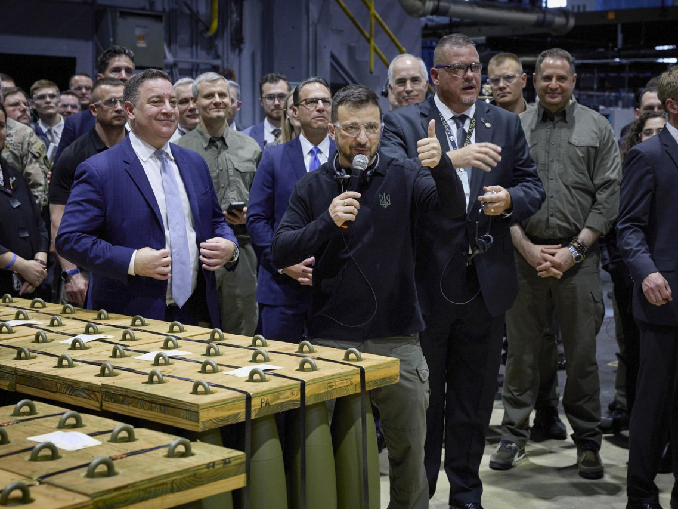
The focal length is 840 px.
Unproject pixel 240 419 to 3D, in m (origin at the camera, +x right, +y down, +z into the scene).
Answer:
(-0.25, 0.41, 2.10)

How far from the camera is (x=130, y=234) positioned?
3348mm

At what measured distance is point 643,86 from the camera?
1824 cm

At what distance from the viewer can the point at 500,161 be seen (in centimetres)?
345

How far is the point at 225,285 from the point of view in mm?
4797

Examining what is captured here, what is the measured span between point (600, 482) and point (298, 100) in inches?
91.7

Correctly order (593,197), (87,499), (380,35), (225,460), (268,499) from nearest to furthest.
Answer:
(87,499), (225,460), (268,499), (593,197), (380,35)

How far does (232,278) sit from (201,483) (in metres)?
3.04

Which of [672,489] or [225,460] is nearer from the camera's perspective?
[225,460]

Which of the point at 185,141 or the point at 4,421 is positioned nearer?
the point at 4,421

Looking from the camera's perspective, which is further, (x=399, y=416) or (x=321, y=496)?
(x=399, y=416)

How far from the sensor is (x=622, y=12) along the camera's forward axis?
1482 cm

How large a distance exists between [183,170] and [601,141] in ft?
7.08

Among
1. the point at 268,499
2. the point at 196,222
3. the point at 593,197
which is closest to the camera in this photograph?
the point at 268,499

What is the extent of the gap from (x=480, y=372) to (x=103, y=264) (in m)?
1.59

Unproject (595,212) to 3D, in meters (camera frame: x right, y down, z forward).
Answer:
(1.28, -0.21, 4.24)

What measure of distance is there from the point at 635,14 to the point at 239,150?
11638mm

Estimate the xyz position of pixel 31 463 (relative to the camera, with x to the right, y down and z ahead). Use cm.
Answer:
(-64, 44, 175)

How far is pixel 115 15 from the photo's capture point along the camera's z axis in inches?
342

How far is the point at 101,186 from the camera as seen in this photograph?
131 inches

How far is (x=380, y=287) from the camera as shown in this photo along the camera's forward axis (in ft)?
9.63

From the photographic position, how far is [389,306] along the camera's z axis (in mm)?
2959

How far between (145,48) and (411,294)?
6.43 m
